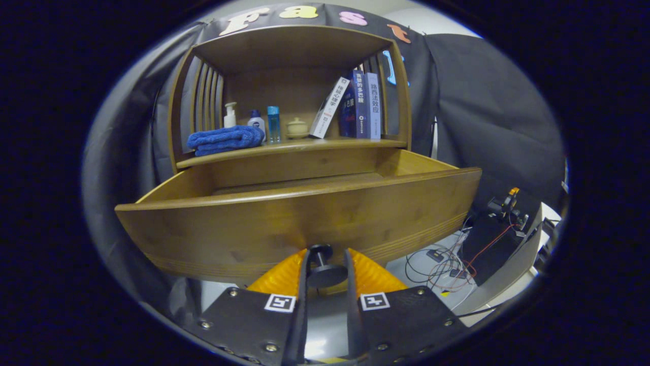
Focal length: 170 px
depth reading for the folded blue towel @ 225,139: 29 centimeters
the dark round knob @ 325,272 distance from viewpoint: 11 centimeters
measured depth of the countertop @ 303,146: 30 centimeters
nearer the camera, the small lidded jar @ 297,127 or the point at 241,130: the point at 241,130
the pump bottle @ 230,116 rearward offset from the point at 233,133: 14 centimeters
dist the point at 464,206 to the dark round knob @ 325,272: 24 centimeters
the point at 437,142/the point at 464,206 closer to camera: the point at 464,206
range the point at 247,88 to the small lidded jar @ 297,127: 31 centimeters
